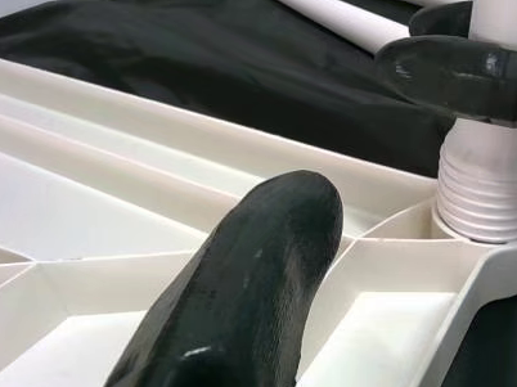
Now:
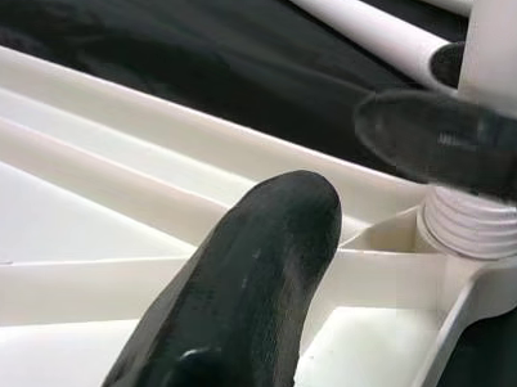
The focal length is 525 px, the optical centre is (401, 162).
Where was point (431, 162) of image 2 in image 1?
moved
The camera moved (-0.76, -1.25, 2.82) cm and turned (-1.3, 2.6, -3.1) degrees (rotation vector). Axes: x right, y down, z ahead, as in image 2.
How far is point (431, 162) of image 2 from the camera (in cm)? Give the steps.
In image 1: it moved, so can't triangulate
Depth ≈ 15.5 cm
